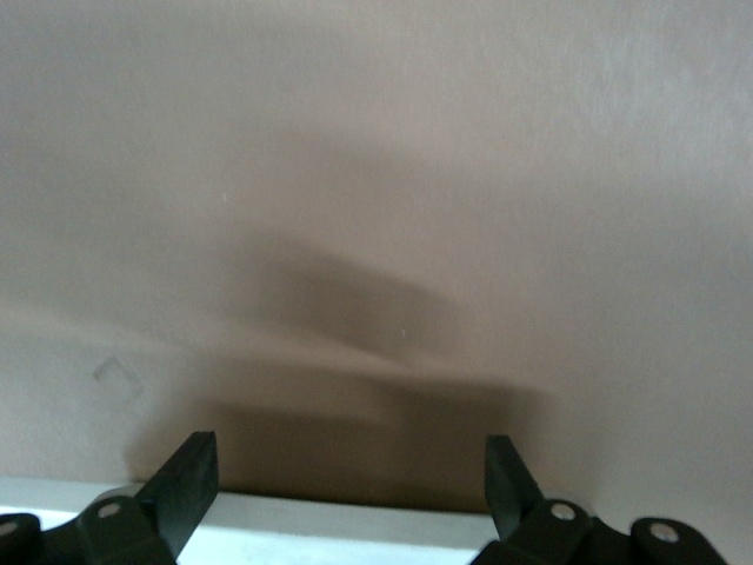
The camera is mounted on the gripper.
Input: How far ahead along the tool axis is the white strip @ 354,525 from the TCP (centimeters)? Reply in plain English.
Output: The approach-axis offset between the TCP and the white strip @ 354,525 is 7.6 cm.
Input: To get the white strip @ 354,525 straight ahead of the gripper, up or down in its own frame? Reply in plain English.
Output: To aim directly at the white strip @ 354,525, the end effector must shift, in its own frame, down.
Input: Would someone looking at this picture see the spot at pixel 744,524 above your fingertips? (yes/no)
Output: No.
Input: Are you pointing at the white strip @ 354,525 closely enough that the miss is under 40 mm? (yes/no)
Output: no
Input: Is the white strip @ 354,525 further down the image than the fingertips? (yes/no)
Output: Yes.
